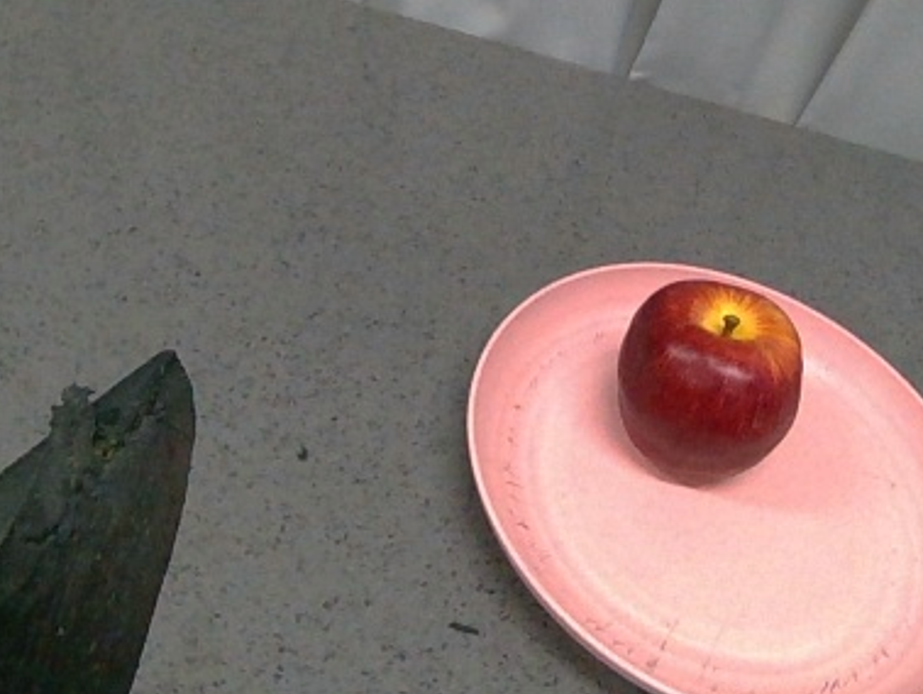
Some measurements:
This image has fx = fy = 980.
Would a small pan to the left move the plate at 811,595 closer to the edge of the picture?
Yes.

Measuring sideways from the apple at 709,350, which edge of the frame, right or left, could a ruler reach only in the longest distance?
Left.

